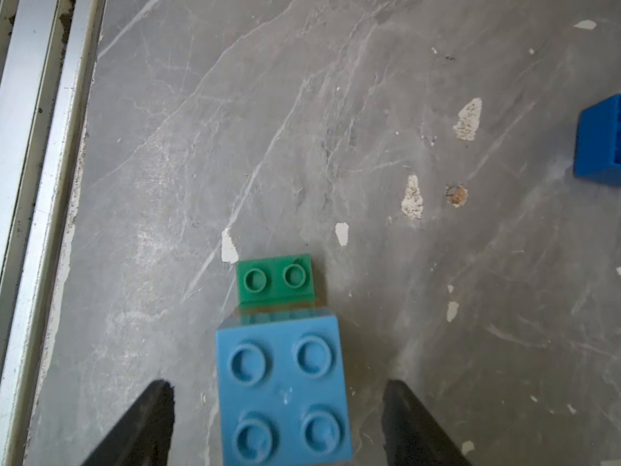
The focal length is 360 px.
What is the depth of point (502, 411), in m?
0.161
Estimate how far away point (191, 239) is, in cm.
17.2
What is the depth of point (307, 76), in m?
0.186
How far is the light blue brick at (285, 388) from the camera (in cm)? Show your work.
Physical span ≈ 3.1 cm
Edges: (219, 395), (345, 383)
Span in pixels = √((345 - 219)² + (395 - 383)²) = 127 px
Depth = focal length × physical span / span in pixels = 360 × 3.1 / 127 = 8.8 cm
